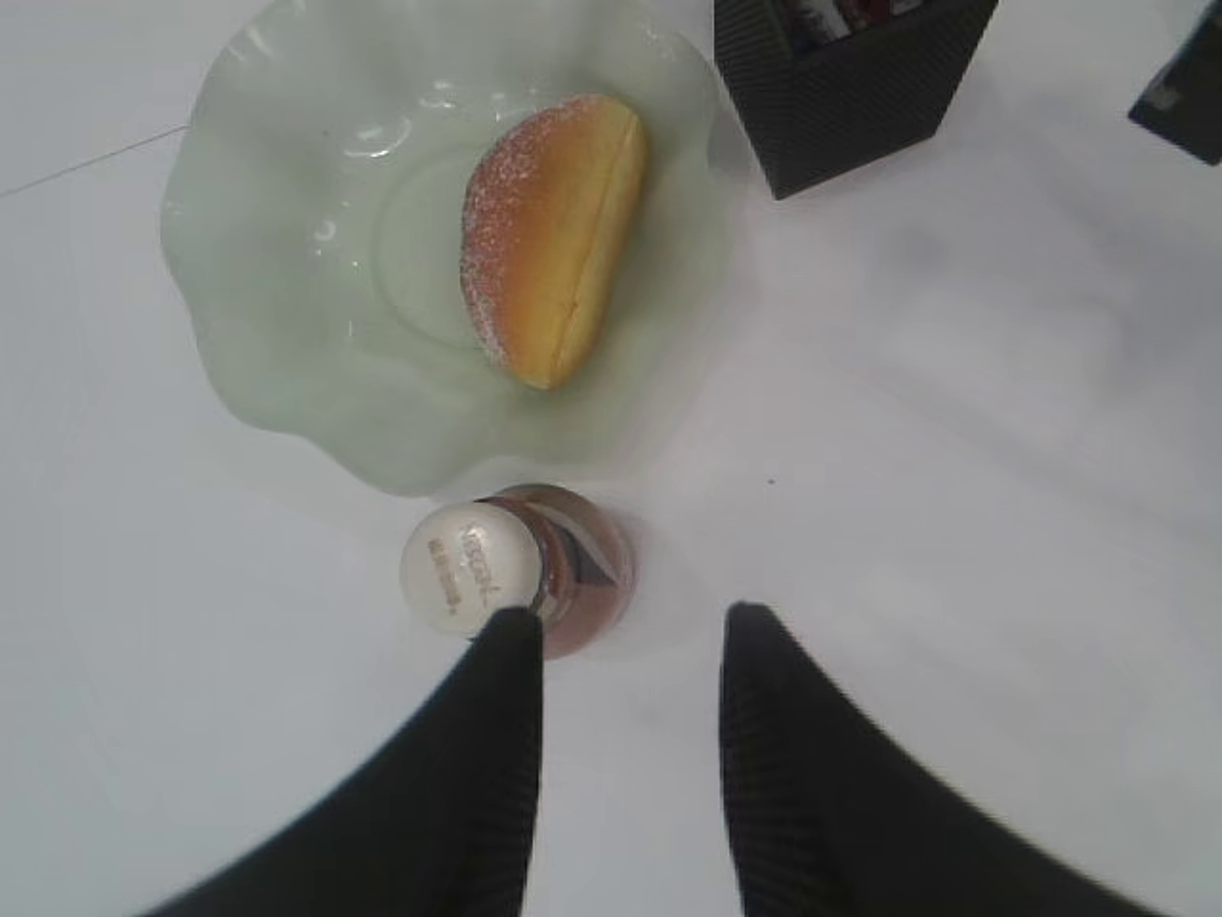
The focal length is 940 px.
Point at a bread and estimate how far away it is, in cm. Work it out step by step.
Location: (554, 191)
Opposite edges: (502, 365), (581, 95)
Size in the image = √((581 - 502)² + (365 - 95)²) = 281 px
Actual size ≈ 10.8 cm
Depth = focal length · actual size / size in the image = 940 · 10.8 / 281 = 36.1 cm
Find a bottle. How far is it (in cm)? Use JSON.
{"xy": [531, 545], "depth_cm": 22.7}
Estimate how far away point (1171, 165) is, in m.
0.378
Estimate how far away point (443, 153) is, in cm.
41.2
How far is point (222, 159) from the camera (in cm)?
37.1
